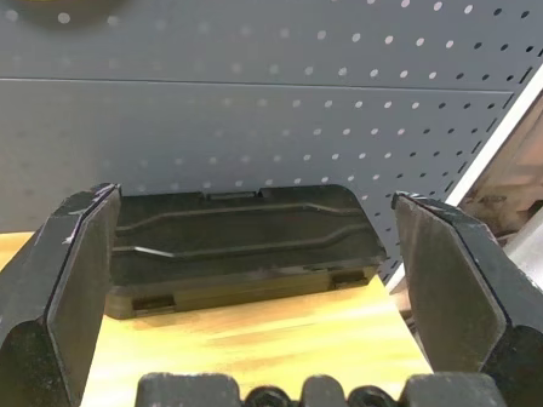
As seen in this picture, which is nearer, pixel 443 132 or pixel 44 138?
pixel 44 138

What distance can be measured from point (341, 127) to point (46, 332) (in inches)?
11.68

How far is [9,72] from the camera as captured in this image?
235 millimetres

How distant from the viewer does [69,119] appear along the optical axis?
0.876 feet

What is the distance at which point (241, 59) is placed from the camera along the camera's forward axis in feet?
0.916

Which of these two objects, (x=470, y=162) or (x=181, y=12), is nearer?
(x=181, y=12)

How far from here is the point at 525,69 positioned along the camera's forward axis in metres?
0.372

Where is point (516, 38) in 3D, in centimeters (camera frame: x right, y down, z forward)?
(16.9, -11.5, 34.6)

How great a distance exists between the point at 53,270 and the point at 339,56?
25.6cm

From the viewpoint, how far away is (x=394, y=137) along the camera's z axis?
374 mm

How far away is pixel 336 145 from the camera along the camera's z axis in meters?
0.359

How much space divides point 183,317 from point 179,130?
122 mm

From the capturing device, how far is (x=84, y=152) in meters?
0.287

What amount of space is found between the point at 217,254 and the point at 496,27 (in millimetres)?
240

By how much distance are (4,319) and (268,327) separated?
0.877 ft

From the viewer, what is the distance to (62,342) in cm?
7.7

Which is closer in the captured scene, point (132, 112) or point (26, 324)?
point (26, 324)

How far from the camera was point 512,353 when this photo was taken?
85mm

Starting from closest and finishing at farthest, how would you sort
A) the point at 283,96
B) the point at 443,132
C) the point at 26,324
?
the point at 26,324 < the point at 283,96 < the point at 443,132

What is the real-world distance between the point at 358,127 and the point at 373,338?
0.149 metres

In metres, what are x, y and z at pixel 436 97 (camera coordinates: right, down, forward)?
(0.119, -0.077, 0.359)

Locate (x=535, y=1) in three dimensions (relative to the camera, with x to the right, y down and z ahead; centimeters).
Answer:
(17.2, -13.3, 32.8)

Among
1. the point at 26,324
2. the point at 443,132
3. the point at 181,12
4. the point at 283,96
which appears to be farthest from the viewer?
the point at 443,132
